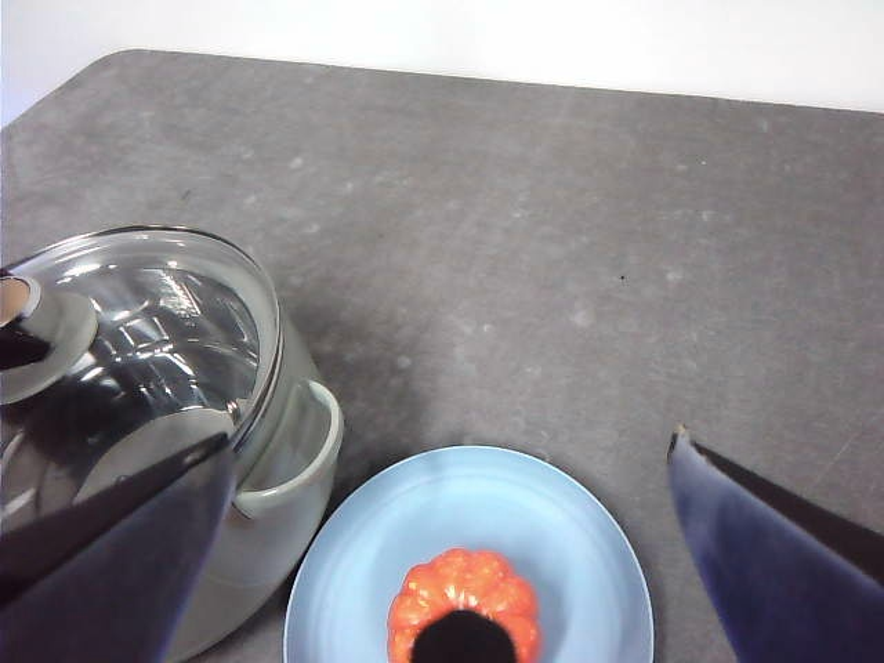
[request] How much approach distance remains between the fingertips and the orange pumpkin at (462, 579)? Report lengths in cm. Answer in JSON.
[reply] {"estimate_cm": 13.5}
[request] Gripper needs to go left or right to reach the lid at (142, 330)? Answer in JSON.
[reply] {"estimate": "left"}
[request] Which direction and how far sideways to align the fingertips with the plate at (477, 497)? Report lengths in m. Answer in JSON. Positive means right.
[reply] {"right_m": 0.016}
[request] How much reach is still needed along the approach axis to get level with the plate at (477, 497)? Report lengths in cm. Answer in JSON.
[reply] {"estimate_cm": 21.9}
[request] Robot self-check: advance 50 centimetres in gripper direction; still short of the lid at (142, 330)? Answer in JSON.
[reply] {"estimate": false}
